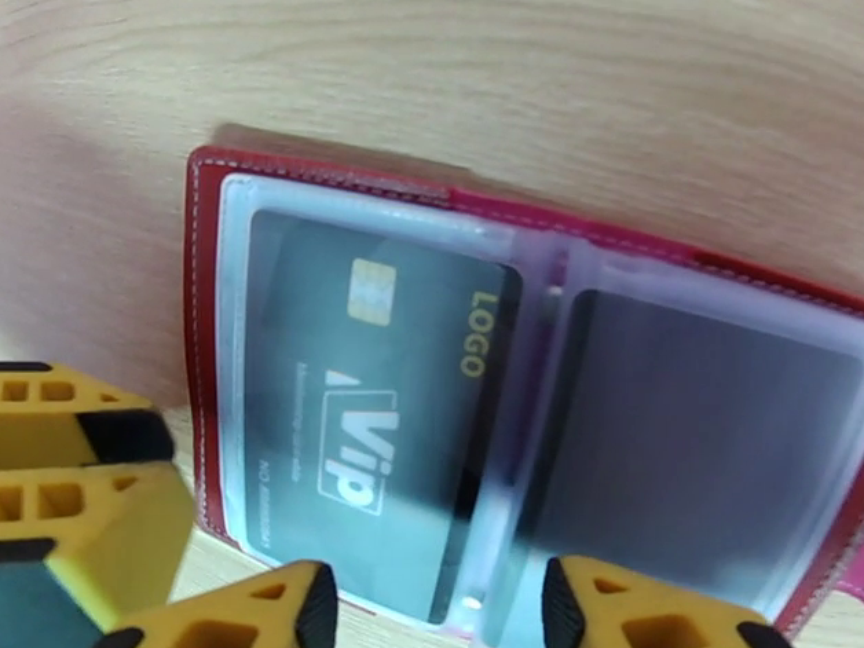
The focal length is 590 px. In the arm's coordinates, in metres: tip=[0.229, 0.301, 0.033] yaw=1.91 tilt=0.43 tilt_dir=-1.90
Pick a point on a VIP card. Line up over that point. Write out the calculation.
VIP card: at (372, 417)
Spot straight below the gripper: (475, 530)
Offset right in the picture: about -0.020 m
Offset up in the picture: about 0.022 m
Picture right, in the arm's axes = (cos(yaw), sin(yaw)) = (cos(1.91), sin(1.91)) = (-0.333, 0.943)
Picture up, in the arm's axes = (-sin(yaw), cos(yaw)) = (-0.943, -0.333)
Move = offset right * picture right + offset up * picture up = -0.020 * (-0.333, 0.943) + 0.022 * (-0.943, -0.333) = (-0.014, -0.026) m
Goal = tip + move = (0.229, 0.301) + (-0.014, -0.026) = (0.215, 0.275) m
Distance to move = sqrt((-0.014)^2 + (-0.026)^2) = 0.030 m
Lined up to begin with (within 0.02 m)? 0.030 >= 0.02, so no
